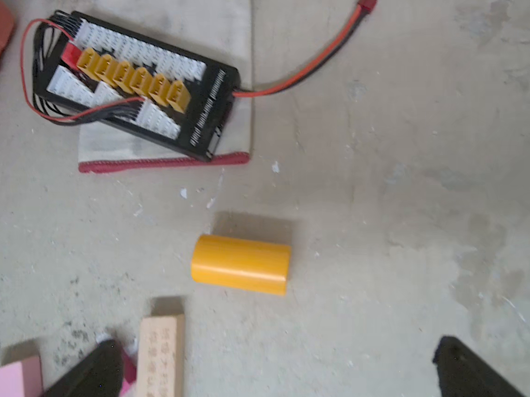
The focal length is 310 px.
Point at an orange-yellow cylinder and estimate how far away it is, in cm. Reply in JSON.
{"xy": [235, 263], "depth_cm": 19.4}
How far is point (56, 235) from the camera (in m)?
0.236
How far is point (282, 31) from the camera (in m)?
0.263
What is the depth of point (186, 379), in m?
0.206
